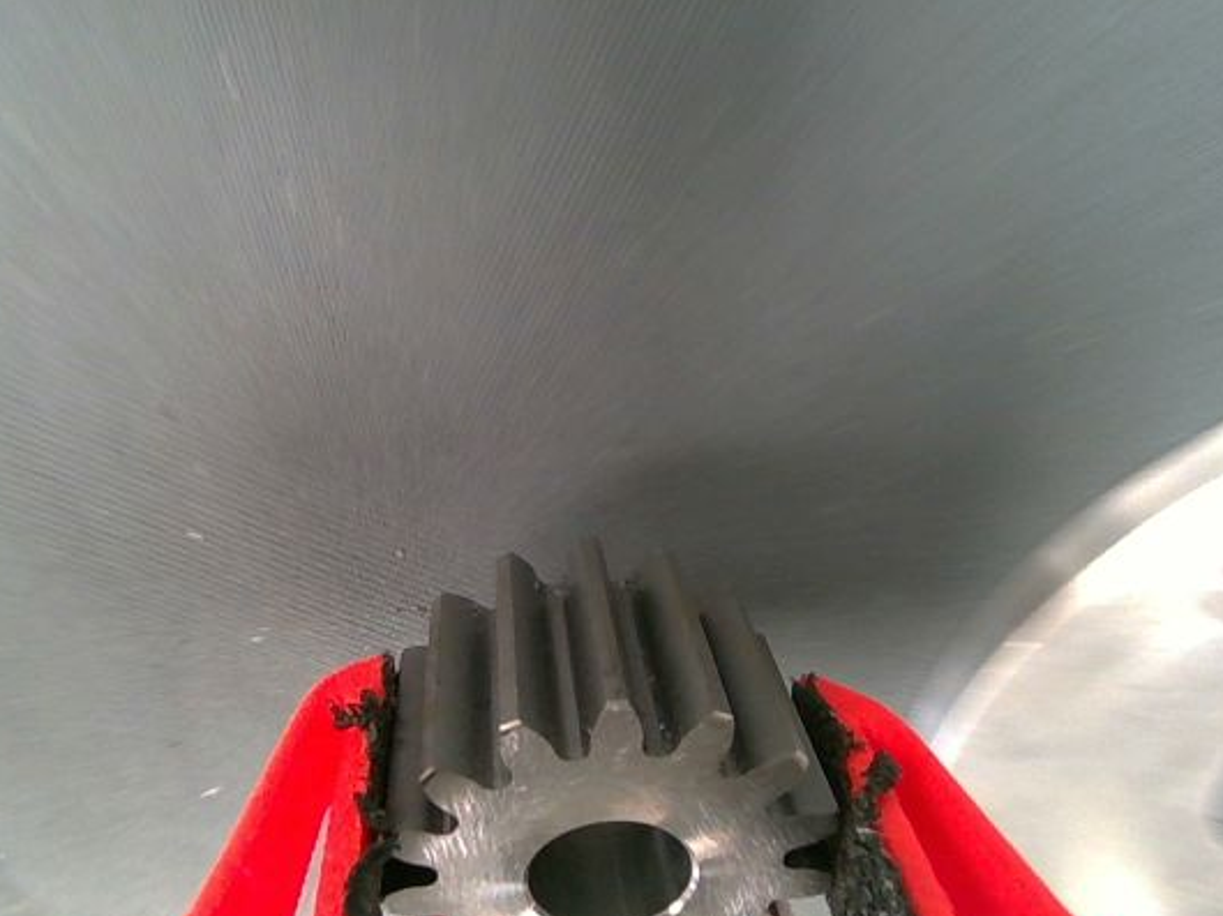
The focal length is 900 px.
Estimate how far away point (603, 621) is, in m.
0.08
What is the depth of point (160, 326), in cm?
9.7
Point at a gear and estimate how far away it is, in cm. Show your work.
Pixel: (605, 783)
Opposite edges: (391, 774), (825, 784)
Span in pixels = sqrt((825 - 391)^2 + (784 - 774)^2) = 434 px
Real span: about 3.8 cm
Distance = focal length * real span / span in pixels = 900 * 3.8 / 434 = 7.9 cm
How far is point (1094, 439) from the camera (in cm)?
10.6
